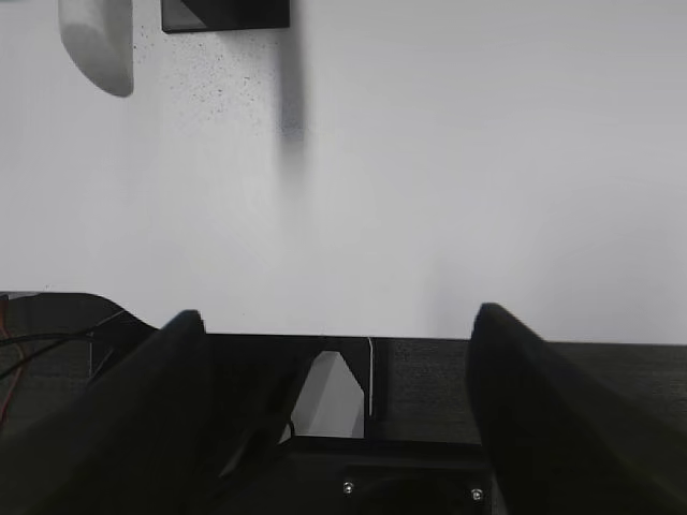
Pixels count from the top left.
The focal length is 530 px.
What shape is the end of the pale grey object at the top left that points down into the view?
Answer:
Rounded, tapering to a blunt point
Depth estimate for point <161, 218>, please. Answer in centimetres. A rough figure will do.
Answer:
Roughly 33 centimeters.
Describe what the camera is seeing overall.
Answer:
The camera looks down on a mostly empty, pale flat surface, with part of a black object and part of a pale grey one at its upper left. Dark speckles and a blurry shadow lie near the black object. Two dark, out-of-focus gripper fingers reach in from the bottom, with black equipment and some cables below the surface's edge.
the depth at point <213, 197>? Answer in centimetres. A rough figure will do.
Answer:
Point <213, 197> sits about 32 centimeters away.
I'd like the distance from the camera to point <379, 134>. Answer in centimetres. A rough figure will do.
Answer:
It's about 31 centimeters away.
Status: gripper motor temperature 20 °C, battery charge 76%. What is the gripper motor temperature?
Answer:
20 °C
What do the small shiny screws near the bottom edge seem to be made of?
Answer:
Metal
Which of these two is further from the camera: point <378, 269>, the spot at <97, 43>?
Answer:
Point <378, 269>.
